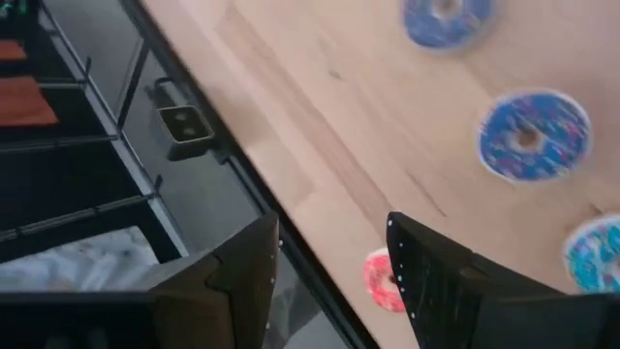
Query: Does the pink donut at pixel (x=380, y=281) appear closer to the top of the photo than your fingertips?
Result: no
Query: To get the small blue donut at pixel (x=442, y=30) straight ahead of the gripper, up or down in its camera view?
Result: up
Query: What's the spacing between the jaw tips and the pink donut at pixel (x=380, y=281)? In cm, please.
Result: 14.0 centimetres
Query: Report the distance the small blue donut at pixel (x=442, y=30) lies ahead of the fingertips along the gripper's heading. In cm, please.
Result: 9.0 centimetres
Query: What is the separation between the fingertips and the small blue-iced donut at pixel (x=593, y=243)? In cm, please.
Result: 13.3 centimetres
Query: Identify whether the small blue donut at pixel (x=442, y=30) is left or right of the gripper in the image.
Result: right
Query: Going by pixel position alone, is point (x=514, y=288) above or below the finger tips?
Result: below
